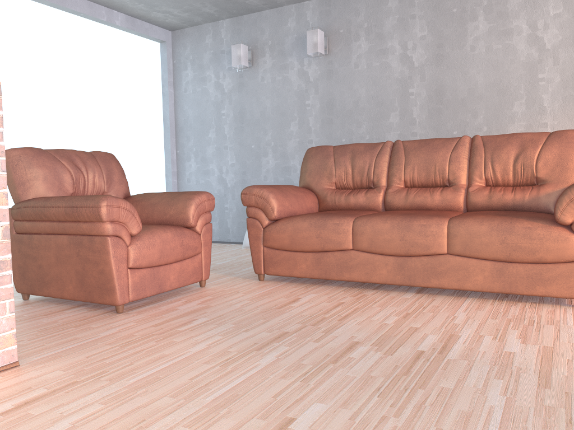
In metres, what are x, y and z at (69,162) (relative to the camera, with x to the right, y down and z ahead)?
(-1.36, -0.33, 3.10)

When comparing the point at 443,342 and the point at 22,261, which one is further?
the point at 22,261

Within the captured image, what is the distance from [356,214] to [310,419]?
1.95 m

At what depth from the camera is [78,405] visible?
4.99ft

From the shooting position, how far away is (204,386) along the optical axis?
1.64 m

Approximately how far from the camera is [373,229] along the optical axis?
293cm

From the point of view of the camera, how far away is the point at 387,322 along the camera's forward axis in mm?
2320

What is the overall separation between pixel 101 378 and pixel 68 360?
0.92ft

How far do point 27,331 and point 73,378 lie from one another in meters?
0.76

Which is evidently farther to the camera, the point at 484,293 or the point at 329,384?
the point at 484,293

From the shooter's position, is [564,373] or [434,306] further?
[434,306]

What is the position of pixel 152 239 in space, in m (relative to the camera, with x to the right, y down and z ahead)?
(-0.75, 0.14, 2.76)

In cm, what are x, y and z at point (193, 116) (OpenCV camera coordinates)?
(-108, -114, 573)

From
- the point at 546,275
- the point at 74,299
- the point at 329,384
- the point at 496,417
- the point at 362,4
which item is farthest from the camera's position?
the point at 362,4

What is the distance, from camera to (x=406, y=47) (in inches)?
178

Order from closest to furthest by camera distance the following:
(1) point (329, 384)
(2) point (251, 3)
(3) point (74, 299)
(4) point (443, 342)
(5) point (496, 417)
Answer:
(5) point (496, 417) < (1) point (329, 384) < (4) point (443, 342) < (3) point (74, 299) < (2) point (251, 3)

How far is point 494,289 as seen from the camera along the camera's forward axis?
265 centimetres

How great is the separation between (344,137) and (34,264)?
9.96 ft

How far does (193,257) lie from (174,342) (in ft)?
3.46

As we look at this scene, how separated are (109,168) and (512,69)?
3274 mm

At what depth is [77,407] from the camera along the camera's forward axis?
4.92 feet

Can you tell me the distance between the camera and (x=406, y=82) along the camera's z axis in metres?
4.53

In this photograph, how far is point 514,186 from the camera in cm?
325
